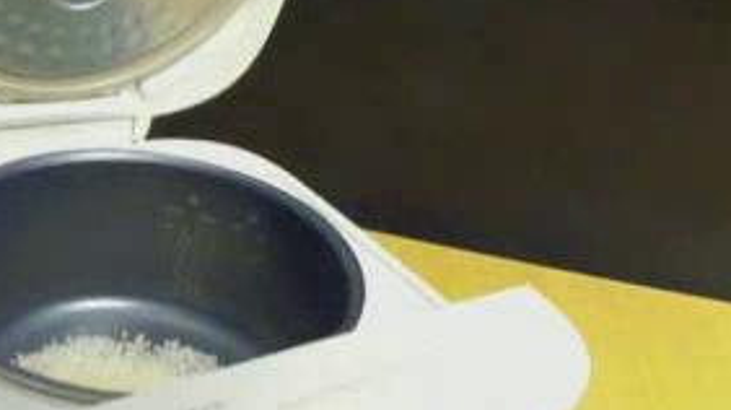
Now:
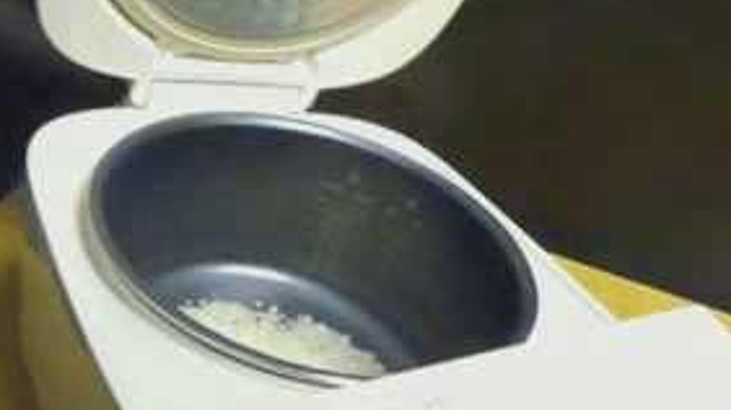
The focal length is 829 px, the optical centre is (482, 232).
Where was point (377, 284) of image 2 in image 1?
[238, 301]
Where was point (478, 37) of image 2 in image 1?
[310, 42]
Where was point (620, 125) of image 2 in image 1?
[482, 110]
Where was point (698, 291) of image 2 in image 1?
[591, 266]
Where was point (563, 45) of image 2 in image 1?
[406, 37]
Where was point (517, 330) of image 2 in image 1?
[337, 329]
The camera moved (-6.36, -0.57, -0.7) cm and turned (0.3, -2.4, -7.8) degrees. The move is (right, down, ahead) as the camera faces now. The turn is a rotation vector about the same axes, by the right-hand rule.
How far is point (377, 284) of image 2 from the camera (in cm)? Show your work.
Match in image 1: (238, 301)
Lens distortion: too large to triangulate
Depth ~ 45.7 cm
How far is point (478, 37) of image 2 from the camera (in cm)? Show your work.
Match in image 1: (310, 42)
Lens distortion: too large to triangulate
Depth ~ 55.3 cm
